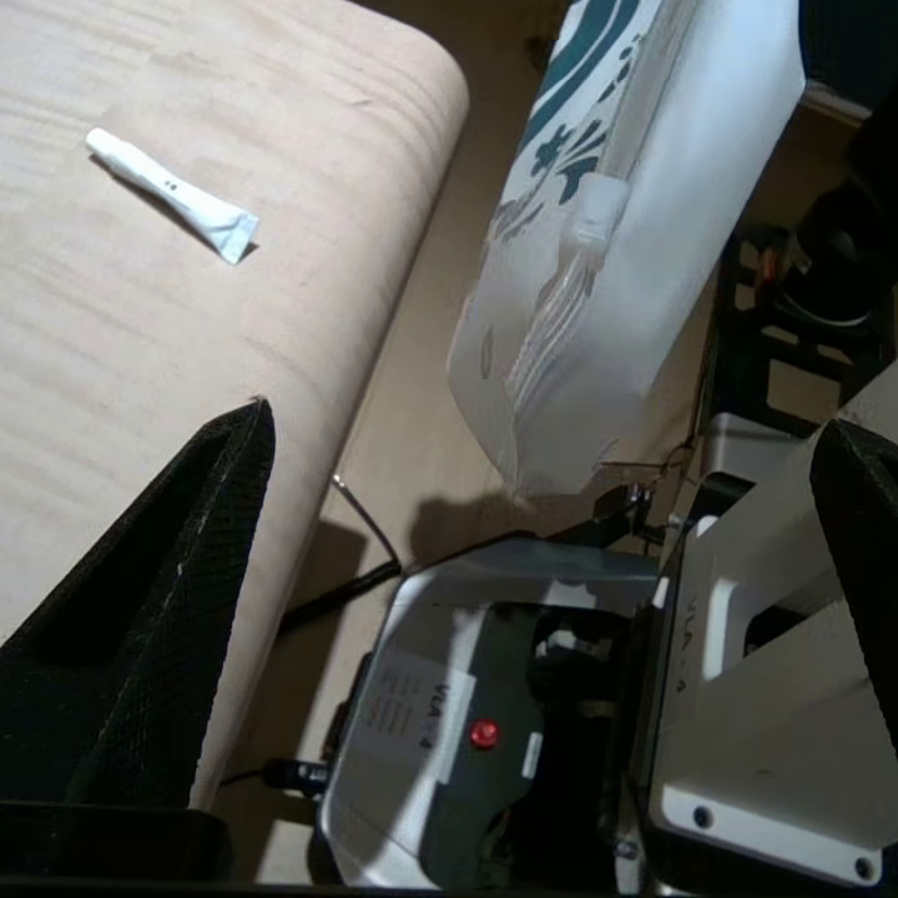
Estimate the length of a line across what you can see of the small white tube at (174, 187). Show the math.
Real span: about 7.5 cm
Endpoints: (97, 127), (251, 247)
Apparent span = sqrt((251 - 97)^2 + (247 - 127)^2) = 195 px
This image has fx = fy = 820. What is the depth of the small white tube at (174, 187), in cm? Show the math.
Depth = focal length * real span / apparent span = 820 * 7.5 / 195 = 31.5 cm
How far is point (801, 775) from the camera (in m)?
0.38
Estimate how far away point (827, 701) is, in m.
0.32
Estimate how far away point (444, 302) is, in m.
1.29
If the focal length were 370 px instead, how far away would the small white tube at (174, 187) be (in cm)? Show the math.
Depth = focal length * real span / apparent span = 370 * 7.5 / 195 = 14.2 cm
